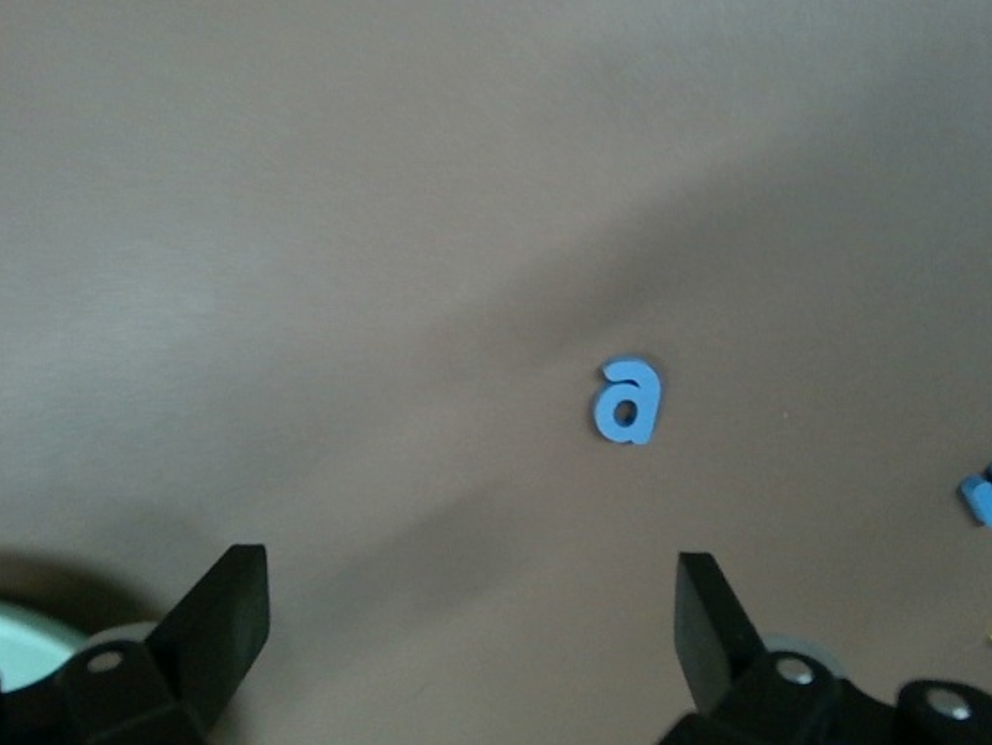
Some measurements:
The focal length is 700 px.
Prompt: To aim at the small blue letter seen at (636, 385), where should the TCP go, across and up or down?
1. right by 57 millimeters, up by 28 millimeters 2. left by 57 millimeters, up by 28 millimeters 3. left by 57 millimeters, down by 28 millimeters 4. right by 57 millimeters, down by 28 millimeters
Response: 1

Prompt: Does the round pale green plastic plate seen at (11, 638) lie on the left-hand or right-hand side of the gripper?
1. left 2. right
Response: 1

Prompt: Is the gripper going to be short of the round pale green plastic plate even after moving 200 millimeters in the direction it points?
1. No 2. Yes
Response: 1

Prompt: What's the approach distance from the fingertips to the small blue letter seen at (636, 385)?
1. 111 millimeters 2. 64 millimeters
Response: 1

